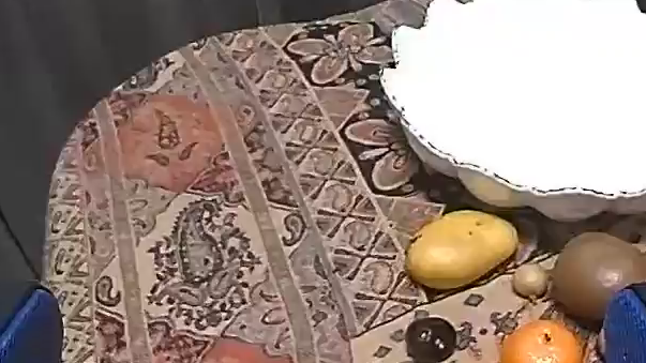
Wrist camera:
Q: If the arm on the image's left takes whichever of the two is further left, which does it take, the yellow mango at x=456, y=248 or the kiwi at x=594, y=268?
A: The yellow mango.
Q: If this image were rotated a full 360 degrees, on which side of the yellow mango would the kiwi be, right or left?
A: Right.
